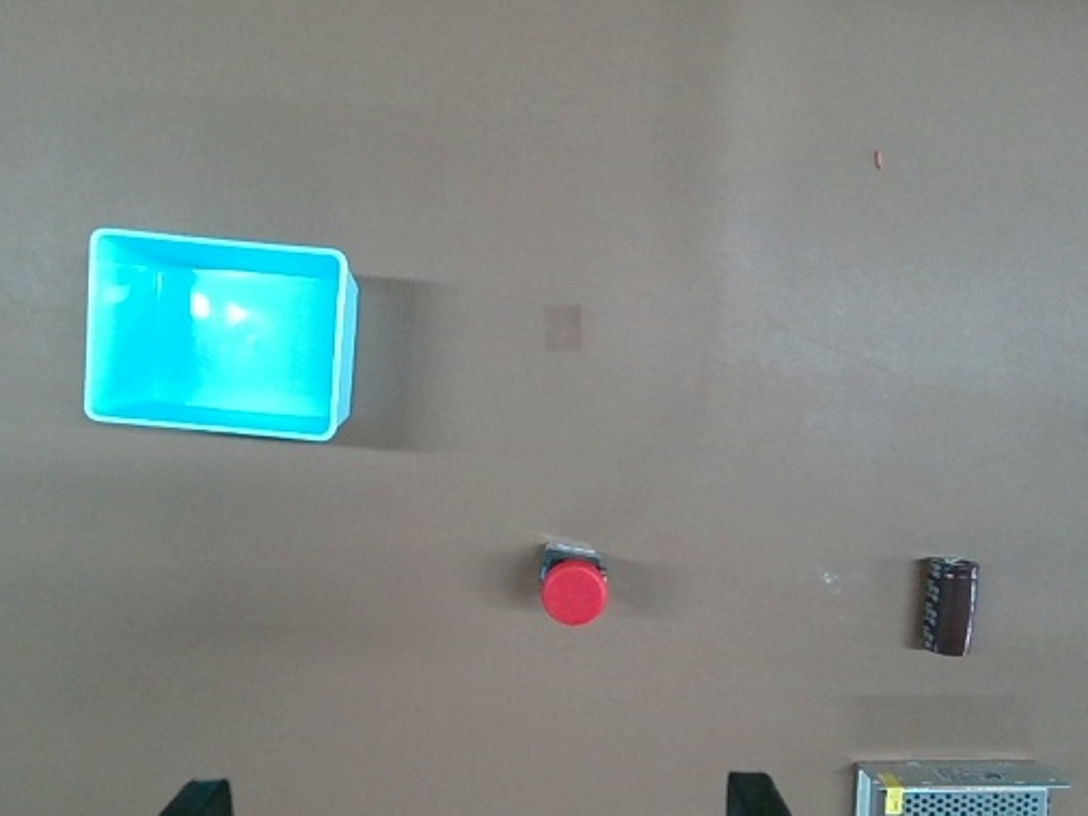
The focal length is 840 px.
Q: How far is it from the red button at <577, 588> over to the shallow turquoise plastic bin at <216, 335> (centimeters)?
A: Best guess: 28.4 centimeters.
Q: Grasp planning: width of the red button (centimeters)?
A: The red button: about 3.8 centimeters.
